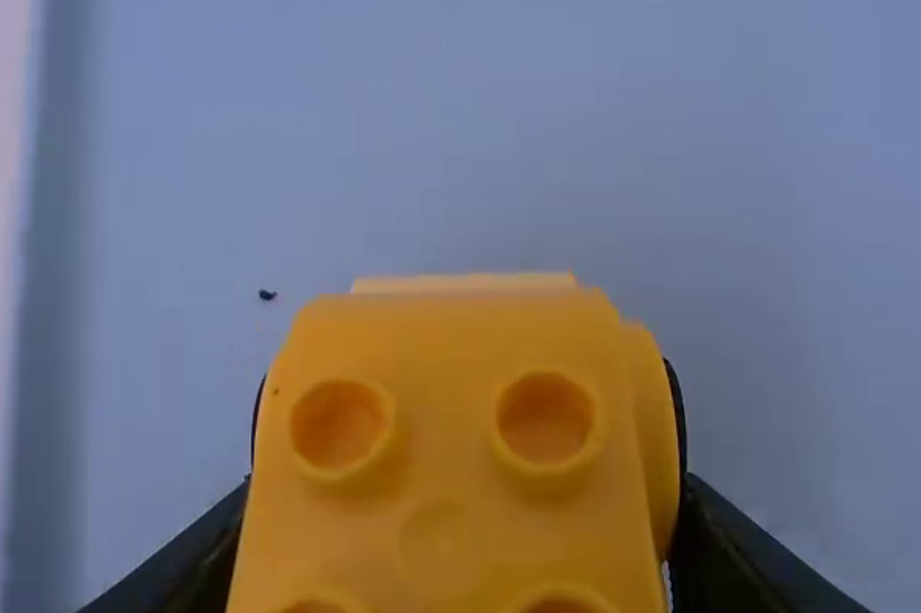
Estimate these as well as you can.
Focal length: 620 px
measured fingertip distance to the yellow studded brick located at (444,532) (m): 0.03
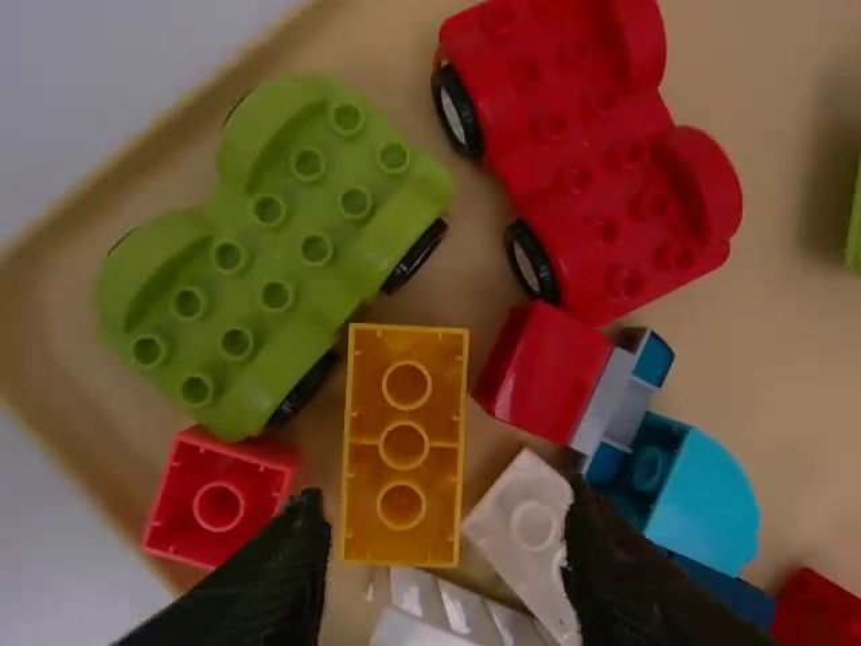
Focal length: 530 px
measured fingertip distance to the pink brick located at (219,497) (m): 0.08
